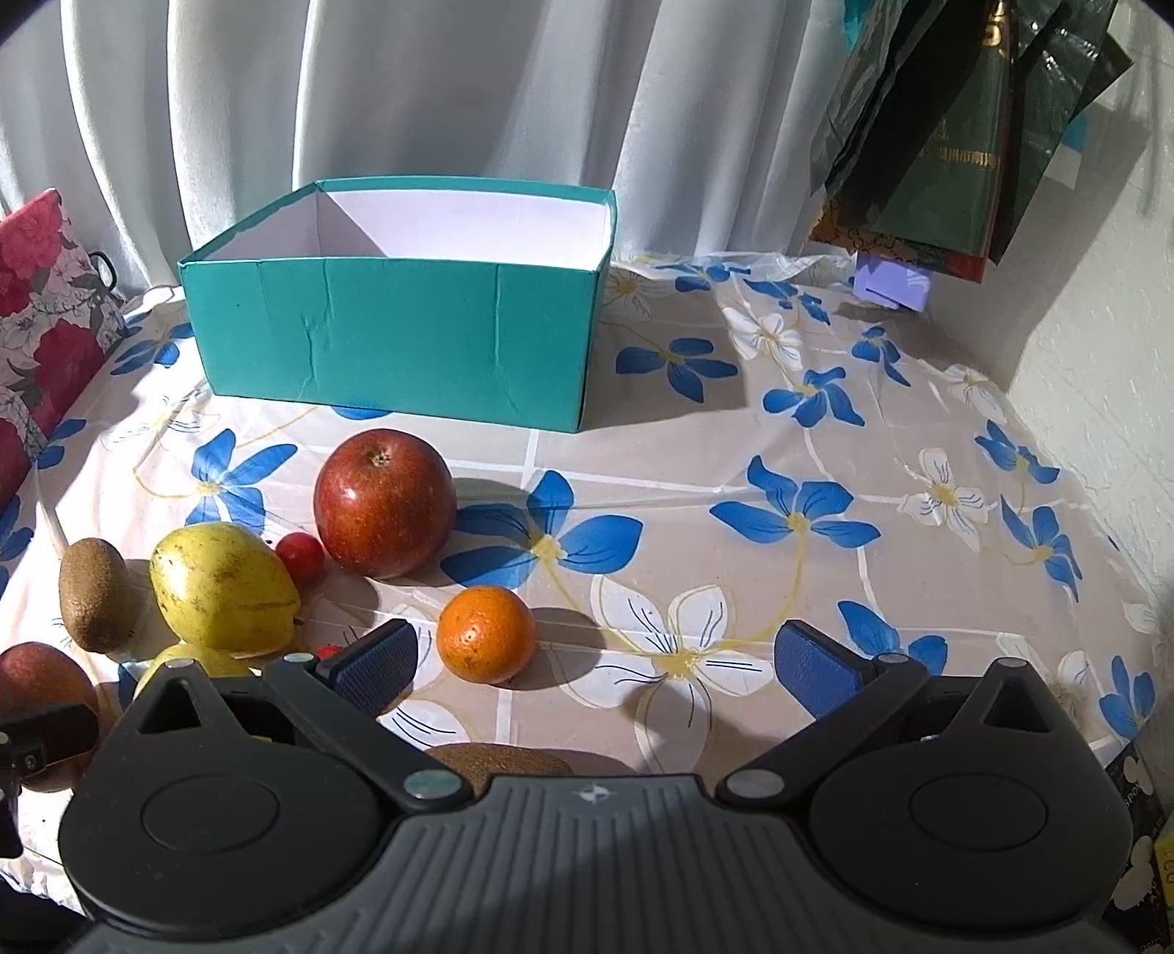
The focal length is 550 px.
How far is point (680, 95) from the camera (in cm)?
45.5
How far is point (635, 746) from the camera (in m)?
0.211
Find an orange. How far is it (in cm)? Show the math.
Location: (486, 635)
Edge pixels: (486, 585), (486, 684)
Apparent span = 684 - 585 = 99 px
Physical span ≈ 3.9 cm
Depth = focal length × physical span / apparent span = 550 × 3.9 / 99 = 21.7 cm
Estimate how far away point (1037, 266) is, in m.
0.408
